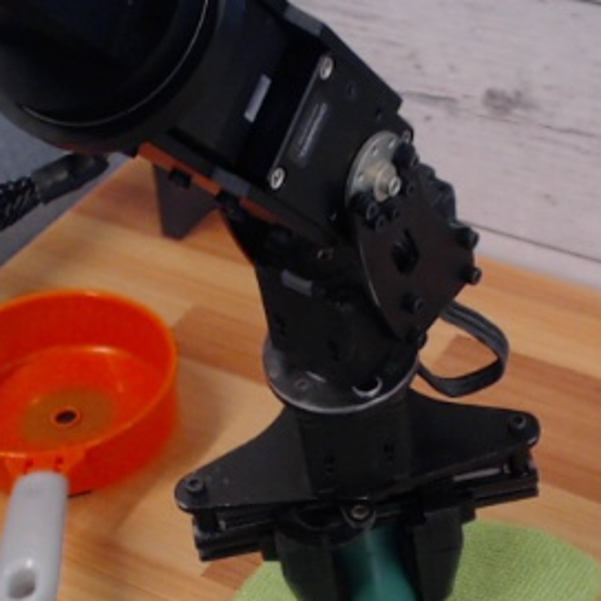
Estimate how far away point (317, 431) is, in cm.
34.6
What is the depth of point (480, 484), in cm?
39.0
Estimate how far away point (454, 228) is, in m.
0.317
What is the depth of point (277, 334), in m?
0.330
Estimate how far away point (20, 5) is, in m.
0.185
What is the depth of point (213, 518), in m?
0.381
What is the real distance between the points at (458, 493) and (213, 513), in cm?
7.0
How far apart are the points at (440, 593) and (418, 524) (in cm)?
3.6
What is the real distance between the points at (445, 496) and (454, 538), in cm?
1.5
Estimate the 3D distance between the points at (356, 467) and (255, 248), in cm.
6.9
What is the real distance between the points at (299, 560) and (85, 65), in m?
0.201
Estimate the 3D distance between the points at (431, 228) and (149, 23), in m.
0.115
